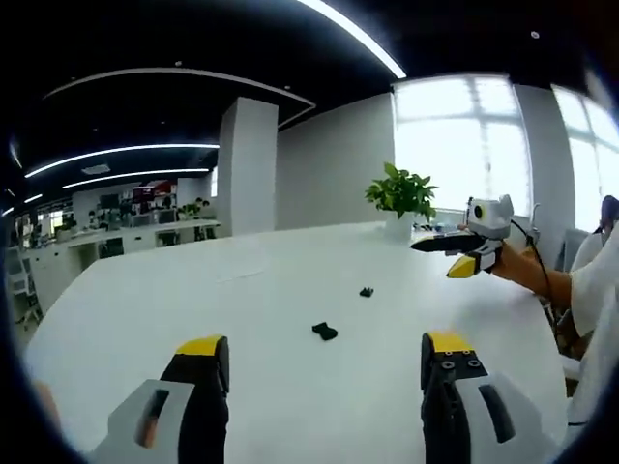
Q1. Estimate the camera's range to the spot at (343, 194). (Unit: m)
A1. 2.70 metres.

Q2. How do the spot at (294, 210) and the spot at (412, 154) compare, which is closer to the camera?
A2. The spot at (412, 154).

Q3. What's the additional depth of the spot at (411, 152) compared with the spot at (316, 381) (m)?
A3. 1.98 metres.

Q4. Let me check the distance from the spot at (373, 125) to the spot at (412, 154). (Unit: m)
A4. 0.62 metres.

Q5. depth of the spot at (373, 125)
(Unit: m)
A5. 2.25 metres.

